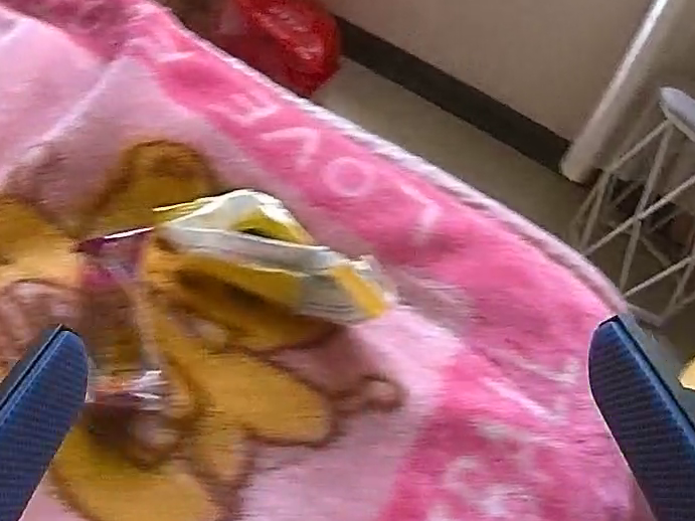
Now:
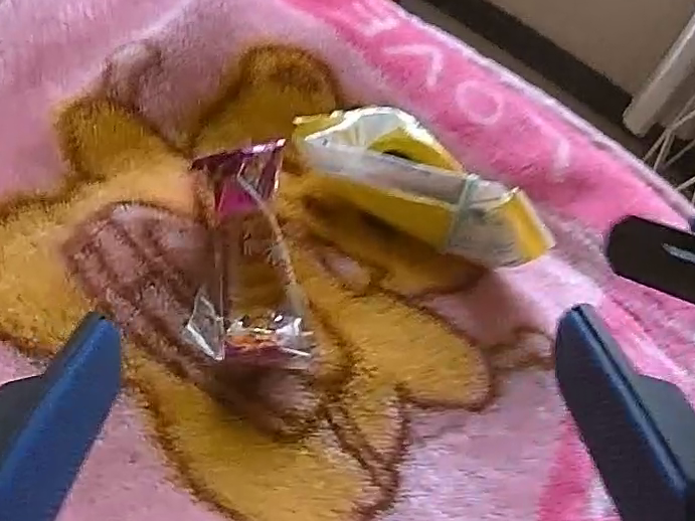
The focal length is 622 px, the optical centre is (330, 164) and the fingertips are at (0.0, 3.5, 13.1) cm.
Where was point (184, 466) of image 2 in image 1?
[58, 482]
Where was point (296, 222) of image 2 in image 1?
[167, 293]
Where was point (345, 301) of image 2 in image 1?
[203, 357]
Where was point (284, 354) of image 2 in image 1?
[138, 398]
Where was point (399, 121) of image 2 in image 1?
[257, 202]
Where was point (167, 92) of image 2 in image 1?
[63, 187]
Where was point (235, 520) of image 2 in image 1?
out of view
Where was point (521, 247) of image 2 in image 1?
[361, 307]
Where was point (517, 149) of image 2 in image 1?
[382, 218]
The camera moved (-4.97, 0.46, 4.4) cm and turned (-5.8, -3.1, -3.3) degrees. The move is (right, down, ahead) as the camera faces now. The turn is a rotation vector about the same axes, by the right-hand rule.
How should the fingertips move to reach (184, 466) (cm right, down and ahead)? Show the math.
Same point in image 1: (58, 482)
Lens distortion: too large to triangulate
Estimated depth ≈ 15.1 cm
Right of the camera ≈ -3.9 cm
Down from the camera ≈ 8.2 cm
Offset = (right, down, depth) - fingertips = (-3.9, 8.2, 15.1) - (0.0, 3.5, 13.1) = (-3.9, 4.7, 2.0) cm
Between the fingers? no
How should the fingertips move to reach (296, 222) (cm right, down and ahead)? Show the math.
Same point in image 1: (167, 293)
Lens distortion: too large to triangulate
Estimated depth ≈ 23.8 cm
Right of the camera = (x - centre x) × depth / focal length = (296 - 330) × 23.8 / 622 = -1.3 cm
Down from the camera = (y - centre y) × depth / focal length = (222 - 164) × 23.8 / 622 = 2.2 cm
Offset = (right, down, depth) - fingertips = (-1.3, 2.2, 23.8) - (0.0, 3.5, 13.1) = (-1.3, -1.3, 10.7) cm
Between the fingers? no
